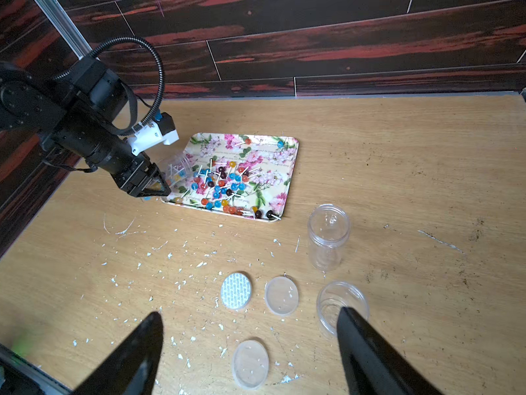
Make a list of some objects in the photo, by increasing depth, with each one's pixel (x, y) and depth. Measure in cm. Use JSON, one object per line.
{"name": "translucent round lid", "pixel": [250, 362], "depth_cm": 32.6}
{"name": "clear plastic cup", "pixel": [335, 295], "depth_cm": 34.3}
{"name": "translucent round lid", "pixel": [281, 294], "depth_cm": 36.3}
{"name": "blue patterned round lid", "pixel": [236, 288], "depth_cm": 37.6}
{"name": "floral tray", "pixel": [269, 161], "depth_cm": 51.0}

